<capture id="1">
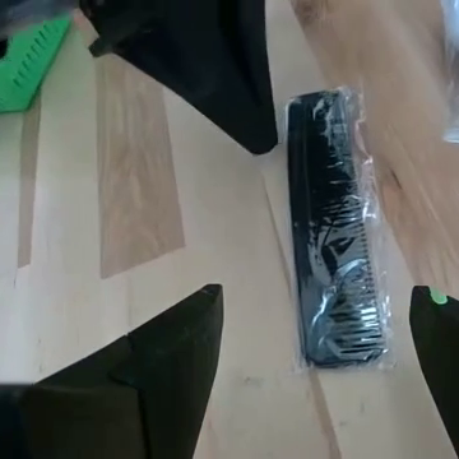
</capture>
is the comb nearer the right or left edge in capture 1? Right
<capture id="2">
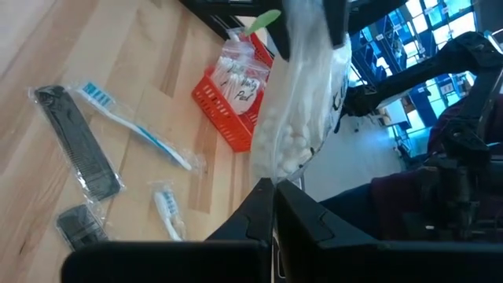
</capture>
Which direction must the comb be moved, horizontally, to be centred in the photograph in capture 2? Right
